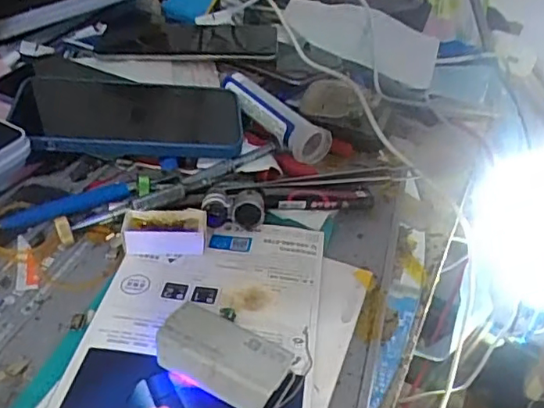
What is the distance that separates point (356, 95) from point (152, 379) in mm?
296

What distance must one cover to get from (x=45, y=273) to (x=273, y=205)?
0.146m

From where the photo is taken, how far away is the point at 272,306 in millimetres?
307

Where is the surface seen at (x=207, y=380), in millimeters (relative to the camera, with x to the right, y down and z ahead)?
(-28, 77, 250)

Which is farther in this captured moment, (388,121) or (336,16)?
(336,16)

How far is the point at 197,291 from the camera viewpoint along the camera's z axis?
312mm

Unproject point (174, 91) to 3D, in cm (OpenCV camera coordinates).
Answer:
(-7.8, -9.1, 46.0)

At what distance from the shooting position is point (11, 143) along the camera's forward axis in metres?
0.351

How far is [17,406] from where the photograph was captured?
0.256 meters

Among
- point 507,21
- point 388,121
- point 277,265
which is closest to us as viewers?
point 277,265

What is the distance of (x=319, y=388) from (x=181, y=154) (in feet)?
0.657

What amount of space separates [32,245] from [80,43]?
24.0cm

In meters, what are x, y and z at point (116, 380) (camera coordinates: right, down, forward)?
(-0.071, 0.081, 0.262)

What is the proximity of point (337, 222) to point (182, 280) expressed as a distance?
11.9 centimetres

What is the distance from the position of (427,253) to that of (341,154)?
119mm

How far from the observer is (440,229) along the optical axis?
1.323ft

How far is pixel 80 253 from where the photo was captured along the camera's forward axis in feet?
1.139

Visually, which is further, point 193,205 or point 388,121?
point 388,121

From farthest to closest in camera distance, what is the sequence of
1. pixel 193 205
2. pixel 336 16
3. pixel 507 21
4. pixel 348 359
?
pixel 507 21 > pixel 336 16 > pixel 193 205 > pixel 348 359

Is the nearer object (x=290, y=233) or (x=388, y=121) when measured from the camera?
(x=290, y=233)

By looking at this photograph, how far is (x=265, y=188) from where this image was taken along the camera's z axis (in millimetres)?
384

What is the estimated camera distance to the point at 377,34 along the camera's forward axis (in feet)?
2.045

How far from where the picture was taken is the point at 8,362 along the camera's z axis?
279 millimetres
